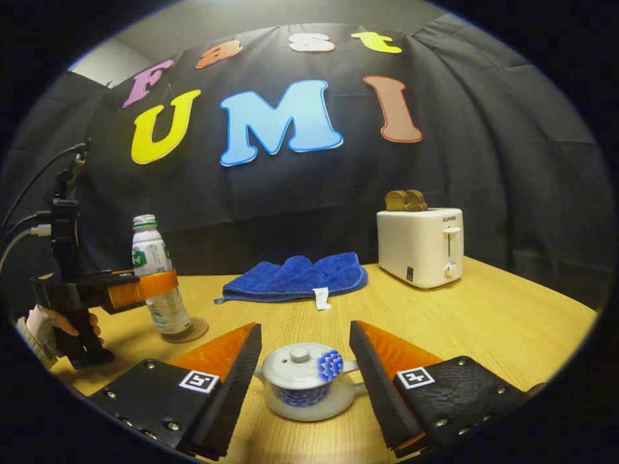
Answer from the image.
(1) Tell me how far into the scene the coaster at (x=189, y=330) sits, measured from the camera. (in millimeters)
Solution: About 249 millimeters from the camera.
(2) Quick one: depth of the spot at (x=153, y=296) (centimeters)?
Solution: I'd say 19.4 centimeters.
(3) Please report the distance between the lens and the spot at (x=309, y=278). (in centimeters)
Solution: It's about 40.1 centimeters away.
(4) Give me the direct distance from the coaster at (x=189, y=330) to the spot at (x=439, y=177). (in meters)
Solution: That's roughly 0.832 meters.
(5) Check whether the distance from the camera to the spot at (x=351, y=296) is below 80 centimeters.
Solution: Yes.
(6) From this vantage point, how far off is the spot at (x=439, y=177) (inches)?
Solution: Roughly 24.3 inches from the viewpoint.
